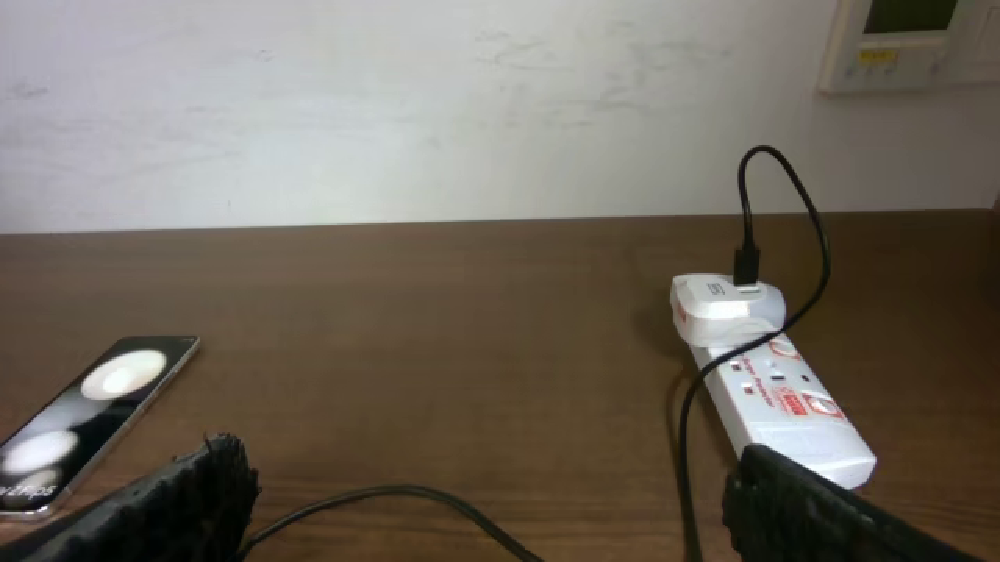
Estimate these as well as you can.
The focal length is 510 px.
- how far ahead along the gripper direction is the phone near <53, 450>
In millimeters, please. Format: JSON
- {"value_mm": 172}
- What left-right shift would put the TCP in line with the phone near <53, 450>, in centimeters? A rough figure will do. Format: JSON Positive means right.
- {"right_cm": -28}
